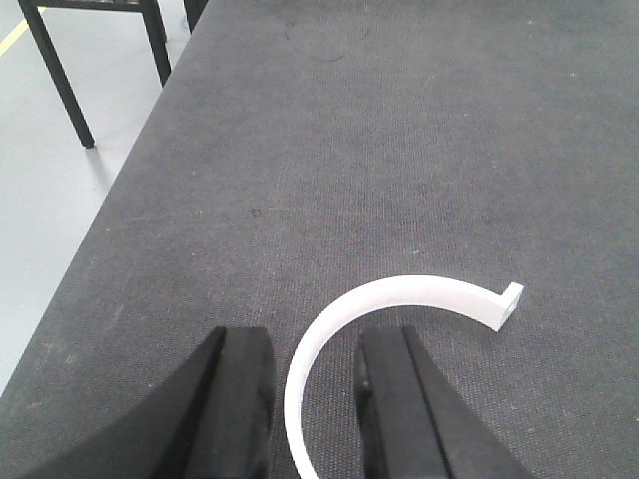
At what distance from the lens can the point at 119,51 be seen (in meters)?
2.203

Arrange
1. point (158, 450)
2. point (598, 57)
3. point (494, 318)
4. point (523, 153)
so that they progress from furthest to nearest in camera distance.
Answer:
point (598, 57), point (523, 153), point (494, 318), point (158, 450)

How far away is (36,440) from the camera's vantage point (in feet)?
0.933

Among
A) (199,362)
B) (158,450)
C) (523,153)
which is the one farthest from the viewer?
(523,153)

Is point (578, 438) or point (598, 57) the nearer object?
point (578, 438)

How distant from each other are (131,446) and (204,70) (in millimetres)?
538

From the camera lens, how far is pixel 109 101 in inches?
76.04

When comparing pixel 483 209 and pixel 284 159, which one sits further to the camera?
pixel 284 159

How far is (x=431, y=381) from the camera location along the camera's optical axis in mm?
84

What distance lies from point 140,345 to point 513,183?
0.317 m

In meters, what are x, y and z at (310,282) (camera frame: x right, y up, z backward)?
(0.001, -0.048, -0.351)

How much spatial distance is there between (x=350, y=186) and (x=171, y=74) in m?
0.273

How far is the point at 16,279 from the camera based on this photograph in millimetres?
1344

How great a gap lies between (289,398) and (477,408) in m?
0.110

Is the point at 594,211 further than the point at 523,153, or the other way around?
the point at 523,153

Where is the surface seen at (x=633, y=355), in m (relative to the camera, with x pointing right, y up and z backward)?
(0.201, -0.087, -0.306)

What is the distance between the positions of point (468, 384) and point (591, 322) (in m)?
0.097

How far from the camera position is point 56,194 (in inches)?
62.09

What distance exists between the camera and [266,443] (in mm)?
85

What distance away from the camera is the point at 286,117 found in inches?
19.29

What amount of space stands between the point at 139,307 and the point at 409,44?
0.430 m

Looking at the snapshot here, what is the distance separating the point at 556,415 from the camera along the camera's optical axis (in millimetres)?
282

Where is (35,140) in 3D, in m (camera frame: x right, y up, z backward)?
(-0.970, 0.268, -1.772)
